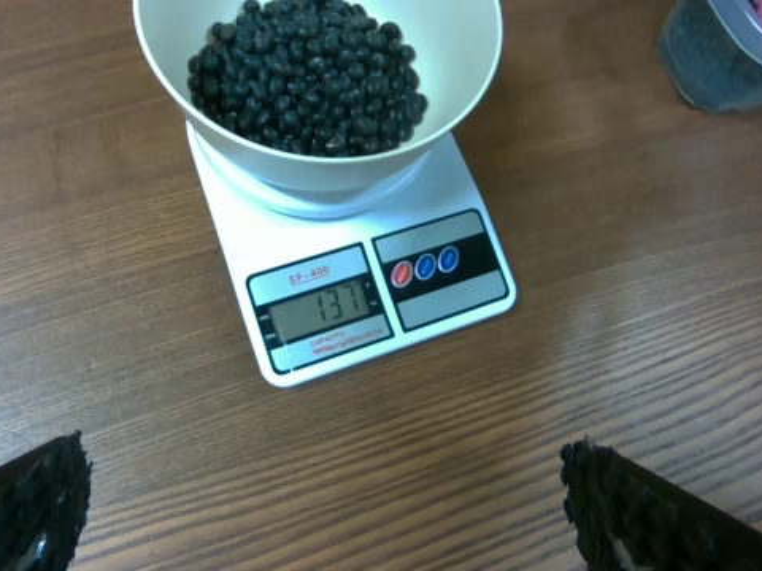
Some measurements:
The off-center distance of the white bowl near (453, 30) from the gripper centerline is 6.1 cm to the right.
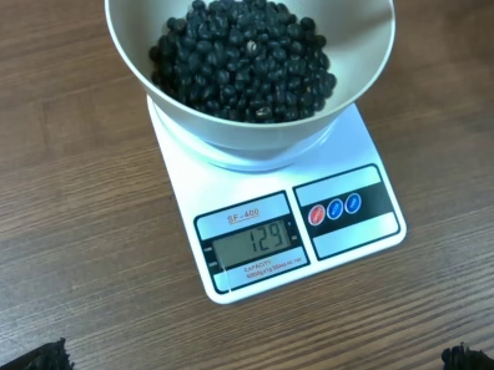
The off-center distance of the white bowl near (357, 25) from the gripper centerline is 6.1 cm to the right.
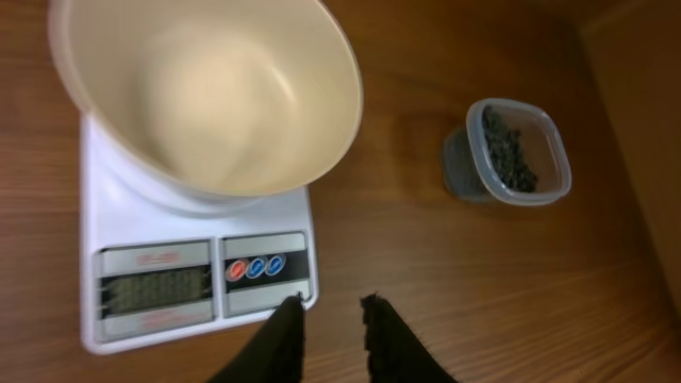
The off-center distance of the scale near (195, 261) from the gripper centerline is 9.9 cm to the left.
